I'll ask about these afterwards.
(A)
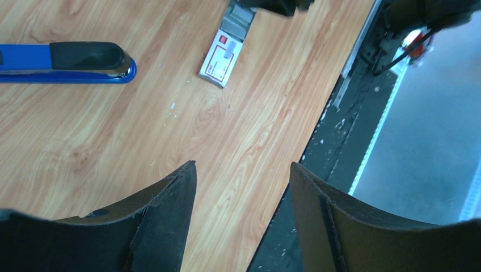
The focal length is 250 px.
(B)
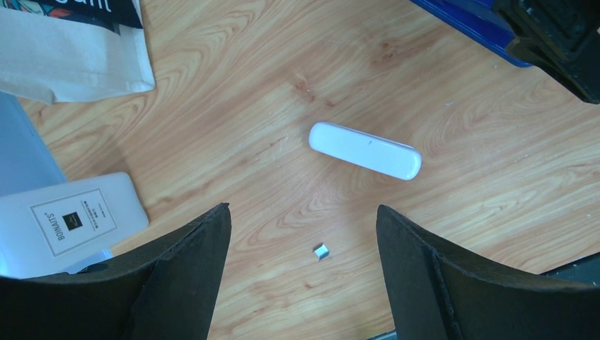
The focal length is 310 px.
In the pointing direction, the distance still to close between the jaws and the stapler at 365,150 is 11 cm.
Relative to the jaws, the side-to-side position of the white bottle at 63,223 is 22 cm to the left.
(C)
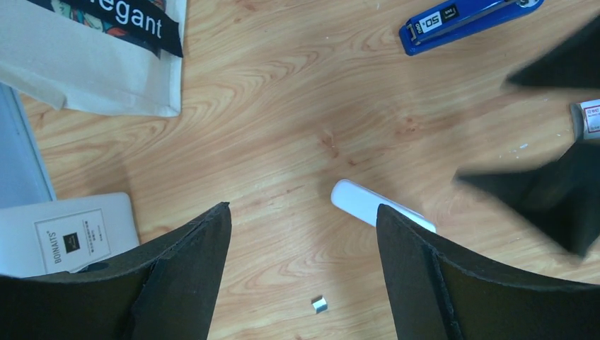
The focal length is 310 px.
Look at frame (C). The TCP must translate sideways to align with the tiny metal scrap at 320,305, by 2 cm to the right.
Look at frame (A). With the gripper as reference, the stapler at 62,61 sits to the left.
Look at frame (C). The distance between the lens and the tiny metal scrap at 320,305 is 34 cm.
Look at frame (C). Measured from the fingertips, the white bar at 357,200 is 16 cm away.
